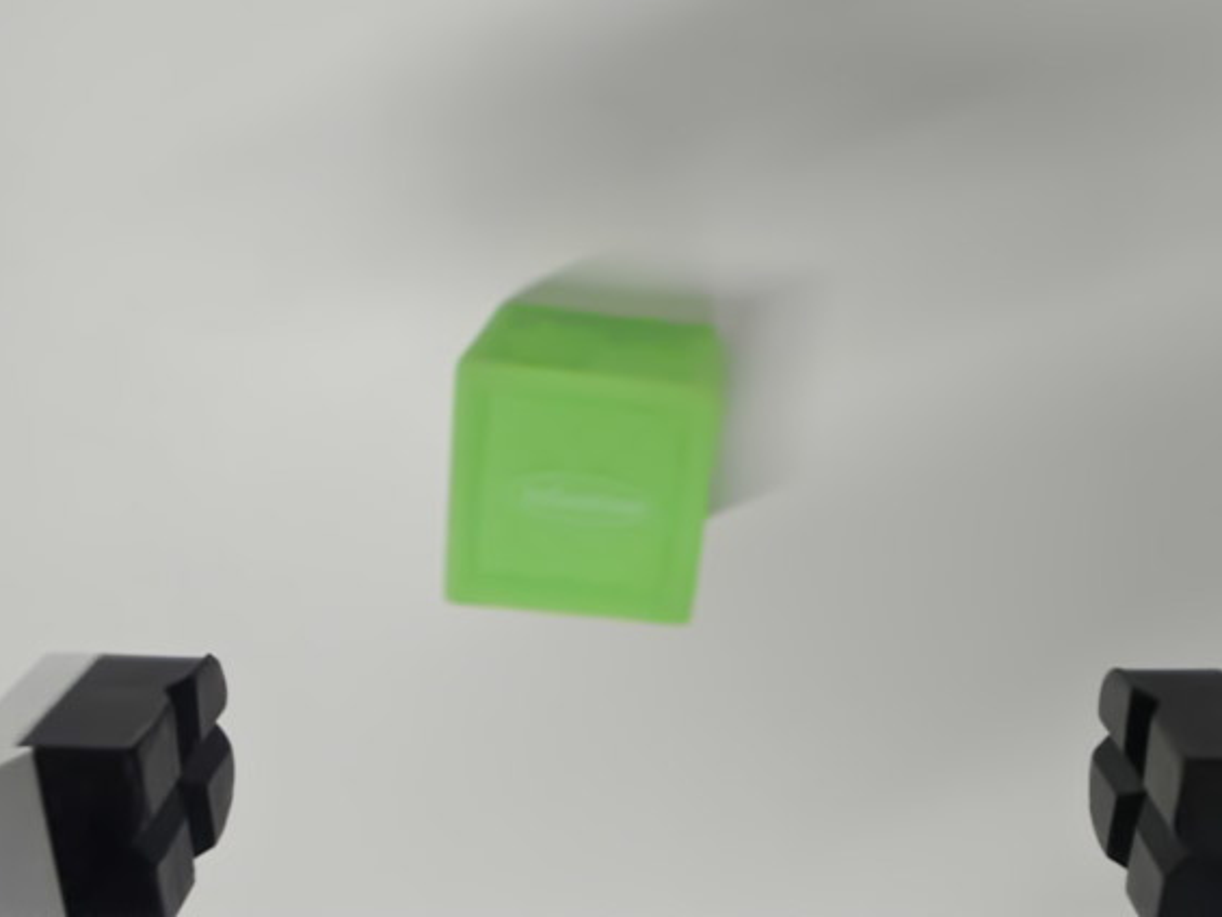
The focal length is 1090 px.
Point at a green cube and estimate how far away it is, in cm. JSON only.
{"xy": [589, 414], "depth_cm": 21.9}
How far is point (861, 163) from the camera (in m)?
0.255
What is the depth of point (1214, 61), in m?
0.248
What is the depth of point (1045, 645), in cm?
29.2
